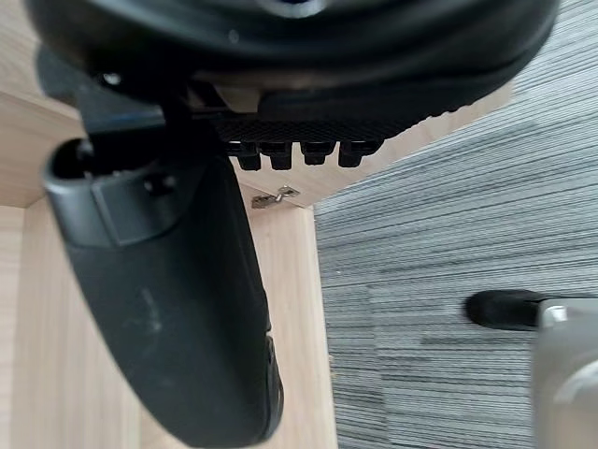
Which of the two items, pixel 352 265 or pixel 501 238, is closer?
pixel 501 238

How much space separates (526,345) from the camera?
0.477m

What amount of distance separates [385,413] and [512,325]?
0.989ft

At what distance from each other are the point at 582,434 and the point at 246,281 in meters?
0.205

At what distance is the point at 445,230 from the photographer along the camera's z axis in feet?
1.854

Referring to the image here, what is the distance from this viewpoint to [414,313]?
0.573m

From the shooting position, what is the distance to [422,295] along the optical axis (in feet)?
1.871

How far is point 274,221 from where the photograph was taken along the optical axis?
708 millimetres

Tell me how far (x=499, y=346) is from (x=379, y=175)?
401 millimetres

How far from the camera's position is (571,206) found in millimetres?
470

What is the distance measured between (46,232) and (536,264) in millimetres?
779

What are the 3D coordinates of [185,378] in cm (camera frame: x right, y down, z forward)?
(-2.7, 3.4, 6.4)

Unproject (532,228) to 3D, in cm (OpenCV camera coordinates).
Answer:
(40.0, 0.2, 49.4)

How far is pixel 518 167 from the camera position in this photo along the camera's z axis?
51.6 centimetres

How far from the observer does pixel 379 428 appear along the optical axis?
578mm

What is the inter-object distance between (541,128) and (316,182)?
417 mm

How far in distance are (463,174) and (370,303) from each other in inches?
12.91

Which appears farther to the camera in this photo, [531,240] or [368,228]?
[368,228]

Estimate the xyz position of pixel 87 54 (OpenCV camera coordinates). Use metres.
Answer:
(-0.035, -0.028, 0.045)

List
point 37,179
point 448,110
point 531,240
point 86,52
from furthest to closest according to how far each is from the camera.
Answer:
point 531,240 > point 37,179 > point 448,110 > point 86,52

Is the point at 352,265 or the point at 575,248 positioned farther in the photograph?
the point at 352,265

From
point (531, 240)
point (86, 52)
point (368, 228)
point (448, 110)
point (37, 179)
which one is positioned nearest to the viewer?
point (86, 52)

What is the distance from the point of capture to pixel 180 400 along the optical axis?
0.068 meters
